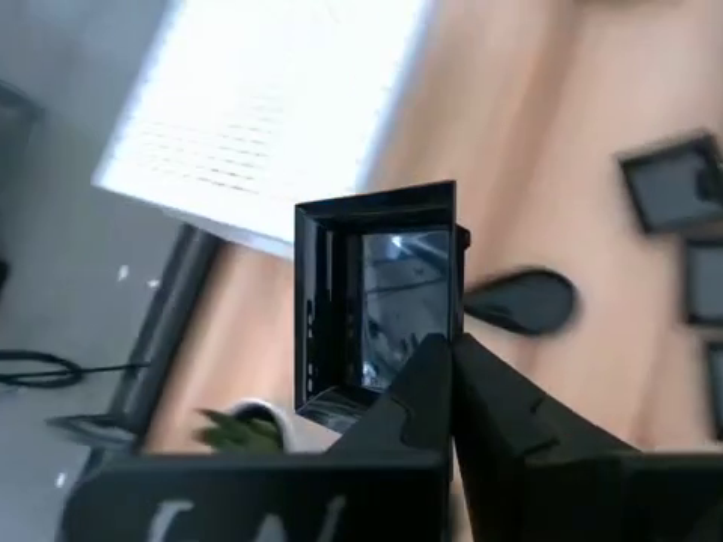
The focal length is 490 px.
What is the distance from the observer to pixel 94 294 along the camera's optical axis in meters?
1.871

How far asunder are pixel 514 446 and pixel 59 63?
9.442 feet

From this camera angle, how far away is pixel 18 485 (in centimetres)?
180.7

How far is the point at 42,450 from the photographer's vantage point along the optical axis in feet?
5.900

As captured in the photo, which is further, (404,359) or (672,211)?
(672,211)

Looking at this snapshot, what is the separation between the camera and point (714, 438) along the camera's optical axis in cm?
26.7

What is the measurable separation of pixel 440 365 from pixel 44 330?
222.4 centimetres

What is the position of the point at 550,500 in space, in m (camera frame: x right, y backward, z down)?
(0.019, -0.048, 0.024)

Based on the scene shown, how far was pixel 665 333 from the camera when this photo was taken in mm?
296

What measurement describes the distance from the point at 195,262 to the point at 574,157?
35.4 centimetres

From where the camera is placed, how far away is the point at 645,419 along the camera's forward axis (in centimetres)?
28.9

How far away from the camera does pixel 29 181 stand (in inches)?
88.34

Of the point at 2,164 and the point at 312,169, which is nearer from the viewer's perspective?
the point at 312,169

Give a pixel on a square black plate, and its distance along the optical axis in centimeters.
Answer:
[372,301], 13.4 centimeters

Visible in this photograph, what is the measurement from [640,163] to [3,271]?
2475mm

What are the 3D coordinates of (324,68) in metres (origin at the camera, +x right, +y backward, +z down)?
(-0.022, -0.301, -0.123)

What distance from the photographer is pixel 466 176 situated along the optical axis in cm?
39.1
